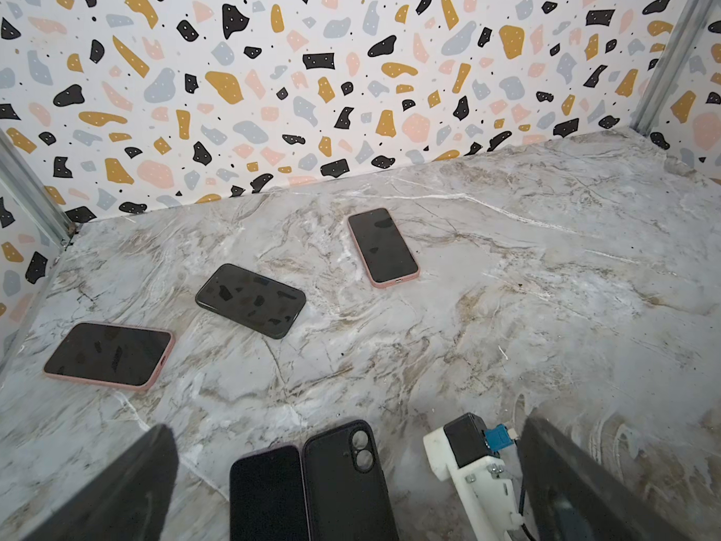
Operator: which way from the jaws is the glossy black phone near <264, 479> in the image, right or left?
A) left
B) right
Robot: A
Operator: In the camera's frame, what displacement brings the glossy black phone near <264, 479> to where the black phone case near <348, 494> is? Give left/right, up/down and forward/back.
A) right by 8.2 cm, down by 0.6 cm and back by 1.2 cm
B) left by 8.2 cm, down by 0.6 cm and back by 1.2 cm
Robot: A
